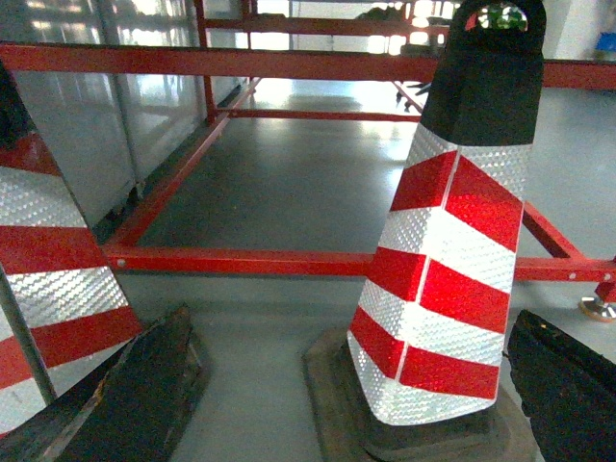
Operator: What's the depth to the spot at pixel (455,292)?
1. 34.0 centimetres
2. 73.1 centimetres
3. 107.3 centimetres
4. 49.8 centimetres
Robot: 4
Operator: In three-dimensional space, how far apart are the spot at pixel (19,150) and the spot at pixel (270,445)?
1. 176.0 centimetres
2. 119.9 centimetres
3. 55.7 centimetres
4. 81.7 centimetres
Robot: 3
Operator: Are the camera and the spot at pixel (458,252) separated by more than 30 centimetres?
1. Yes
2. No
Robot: 1
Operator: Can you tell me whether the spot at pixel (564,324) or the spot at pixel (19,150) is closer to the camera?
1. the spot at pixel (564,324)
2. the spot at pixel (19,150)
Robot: 2
